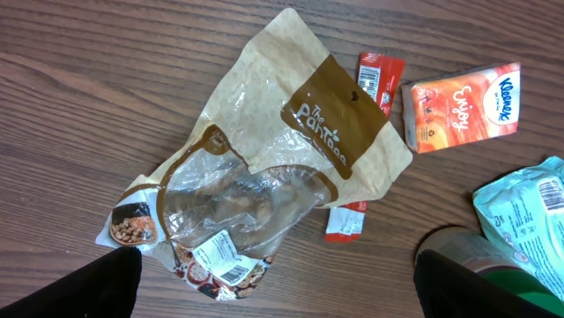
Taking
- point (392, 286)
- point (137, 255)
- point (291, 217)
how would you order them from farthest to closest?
point (392, 286) → point (291, 217) → point (137, 255)

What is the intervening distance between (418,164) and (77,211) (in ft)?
0.98

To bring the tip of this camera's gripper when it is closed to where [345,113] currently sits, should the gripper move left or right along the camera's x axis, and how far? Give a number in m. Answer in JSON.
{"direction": "right", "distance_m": 0.047}

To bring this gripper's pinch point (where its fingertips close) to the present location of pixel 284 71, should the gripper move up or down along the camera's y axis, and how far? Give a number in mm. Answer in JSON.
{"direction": "up", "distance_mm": 90}

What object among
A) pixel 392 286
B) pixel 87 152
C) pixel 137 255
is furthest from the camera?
pixel 392 286

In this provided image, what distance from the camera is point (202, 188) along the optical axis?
0.22 m

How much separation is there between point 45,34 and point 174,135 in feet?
0.38

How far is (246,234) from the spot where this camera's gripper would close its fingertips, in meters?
0.14

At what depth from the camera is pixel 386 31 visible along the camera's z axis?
0.696 feet

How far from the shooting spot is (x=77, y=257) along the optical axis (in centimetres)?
26.3

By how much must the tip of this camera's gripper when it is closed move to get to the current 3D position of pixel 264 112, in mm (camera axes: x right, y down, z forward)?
(-10, -65, 96)

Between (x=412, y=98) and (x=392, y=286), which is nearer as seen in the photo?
(x=412, y=98)

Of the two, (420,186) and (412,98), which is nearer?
(412,98)

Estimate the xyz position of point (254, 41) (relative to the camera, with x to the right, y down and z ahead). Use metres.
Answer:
(-0.016, -0.074, 0.182)

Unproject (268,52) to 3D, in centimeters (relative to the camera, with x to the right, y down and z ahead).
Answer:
(-0.7, -6.7, 18.4)

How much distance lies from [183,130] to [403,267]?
23.5 cm

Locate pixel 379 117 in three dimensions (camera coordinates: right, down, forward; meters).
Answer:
(0.076, -0.031, 0.218)

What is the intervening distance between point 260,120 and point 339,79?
0.07 m

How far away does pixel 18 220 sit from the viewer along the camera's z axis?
252 mm

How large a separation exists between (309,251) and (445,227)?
12.6 centimetres

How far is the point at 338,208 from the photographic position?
0.798 feet

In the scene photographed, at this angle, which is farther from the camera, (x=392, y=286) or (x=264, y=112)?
(x=392, y=286)

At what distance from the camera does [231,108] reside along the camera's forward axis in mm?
197

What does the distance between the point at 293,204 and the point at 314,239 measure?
6.7cm

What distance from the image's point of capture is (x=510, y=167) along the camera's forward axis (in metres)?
0.24

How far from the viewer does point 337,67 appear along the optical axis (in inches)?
8.16

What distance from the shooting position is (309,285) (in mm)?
275
